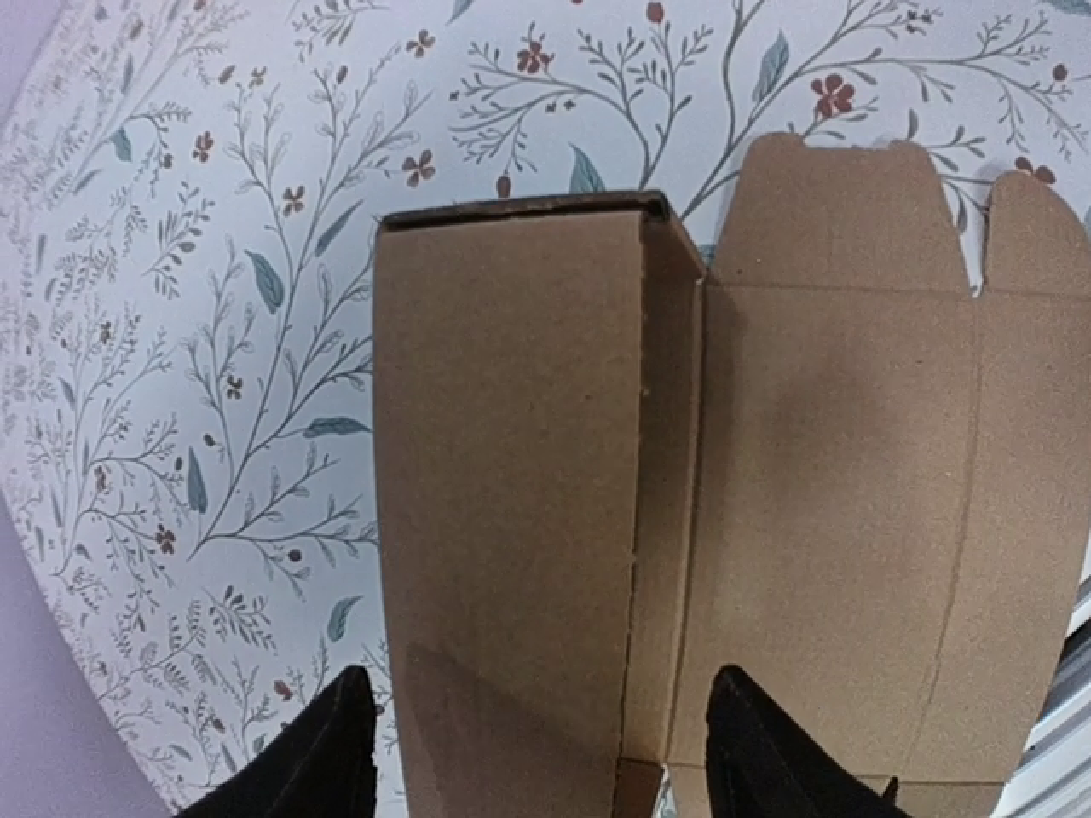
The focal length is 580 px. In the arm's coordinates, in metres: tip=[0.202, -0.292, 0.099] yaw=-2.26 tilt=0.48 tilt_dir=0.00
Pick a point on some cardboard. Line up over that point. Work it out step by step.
Cardboard: at (796, 464)
Where the gripper would land: (544, 697)
Offset right in the image ≈ 0.050 m
Offset up in the image ≈ 0.029 m
Image right, in the arm's axes = (cos(yaw), sin(yaw)) = (cos(-2.26), sin(-2.26)) = (-0.636, -0.772)
Image up, in the arm's axes = (-sin(yaw), cos(yaw)) = (0.772, -0.636)
Move = offset right · image right + offset up · image up = 0.050 · (-0.636, -0.772) + 0.029 · (0.772, -0.636) = (-0.009, -0.057) m
Goal = tip + move = (0.202, -0.292) + (-0.009, -0.057) = (0.193, -0.349) m
Length of the move = √((-0.009)² + (-0.057)²) = 0.058 m
Lined up already (within 0.02 m)? 0.058 ≥ 0.02, so no
